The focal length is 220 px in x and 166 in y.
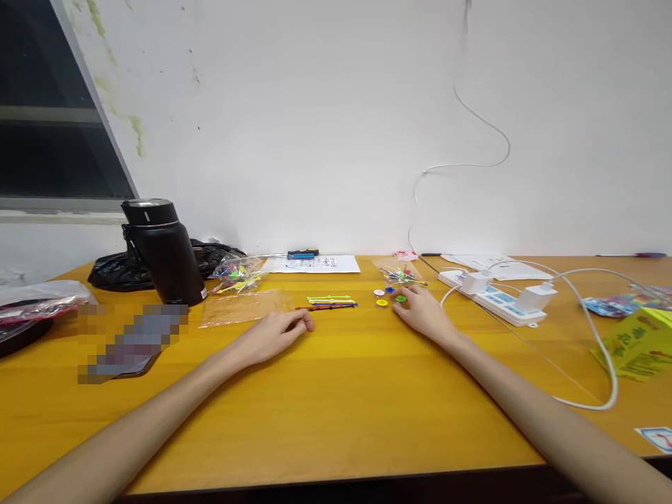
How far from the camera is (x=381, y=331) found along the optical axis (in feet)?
1.331

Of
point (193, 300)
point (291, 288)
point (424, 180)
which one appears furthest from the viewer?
point (424, 180)

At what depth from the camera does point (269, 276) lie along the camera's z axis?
1.887 ft

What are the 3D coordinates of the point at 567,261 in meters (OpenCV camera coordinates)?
(0.859, 0.048, 0.875)

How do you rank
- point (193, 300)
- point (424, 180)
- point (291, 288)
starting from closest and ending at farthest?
point (193, 300) < point (291, 288) < point (424, 180)

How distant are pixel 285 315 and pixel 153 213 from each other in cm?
30.3

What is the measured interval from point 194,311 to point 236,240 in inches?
13.37

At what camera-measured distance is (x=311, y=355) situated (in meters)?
0.335

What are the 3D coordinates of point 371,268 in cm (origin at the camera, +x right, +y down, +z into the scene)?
(10.0, 6.5, 65.1)

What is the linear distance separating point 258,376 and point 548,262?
1.077 meters

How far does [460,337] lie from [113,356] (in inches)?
25.15

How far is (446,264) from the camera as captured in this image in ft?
2.391

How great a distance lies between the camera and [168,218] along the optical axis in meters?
0.360

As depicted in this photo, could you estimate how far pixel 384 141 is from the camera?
574 mm

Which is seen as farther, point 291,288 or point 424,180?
point 424,180

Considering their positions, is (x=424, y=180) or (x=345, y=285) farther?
(x=424, y=180)

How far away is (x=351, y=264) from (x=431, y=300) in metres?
0.294

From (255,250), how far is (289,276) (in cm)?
21.0

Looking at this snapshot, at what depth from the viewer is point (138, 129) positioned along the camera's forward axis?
0.485 meters

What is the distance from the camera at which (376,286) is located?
0.565m

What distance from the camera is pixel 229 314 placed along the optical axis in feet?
1.361

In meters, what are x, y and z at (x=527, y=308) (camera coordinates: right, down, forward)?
(0.380, 0.151, 0.466)
